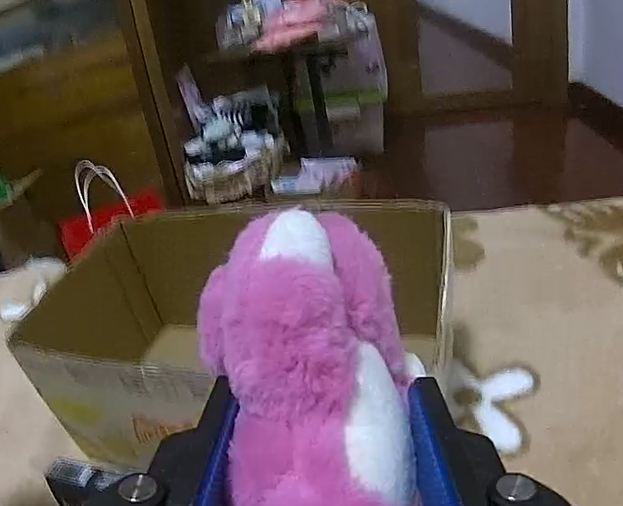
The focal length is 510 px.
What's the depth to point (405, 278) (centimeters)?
33.4
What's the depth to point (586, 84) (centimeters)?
184.1
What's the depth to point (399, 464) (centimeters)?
8.7
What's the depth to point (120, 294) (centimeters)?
37.3
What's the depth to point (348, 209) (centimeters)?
32.2
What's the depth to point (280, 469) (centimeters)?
8.3
